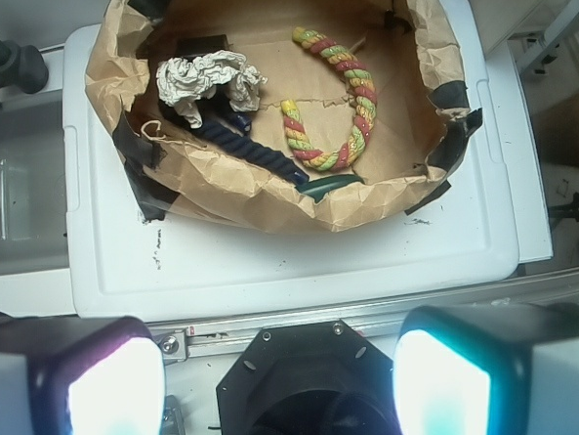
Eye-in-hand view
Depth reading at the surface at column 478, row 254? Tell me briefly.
Estimated at 11.8 in.
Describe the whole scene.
A brown paper bag with dark tape on its sides sits open on a white plastic lid or bin. Inside are a curved, twisted rope in red, yellow and green, a crumpled whitish piece, and some dark items, including a dark blue twisted one. Parts of the gripper, with bright glowing areas, show along the bottom edge.
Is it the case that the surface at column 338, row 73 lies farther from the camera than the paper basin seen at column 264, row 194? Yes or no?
yes
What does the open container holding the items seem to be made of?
It seems to be made of brown paper, with dark tape on it.
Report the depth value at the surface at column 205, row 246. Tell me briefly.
Maybe 11.5 in.
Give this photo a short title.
Open Bag on a White Lid
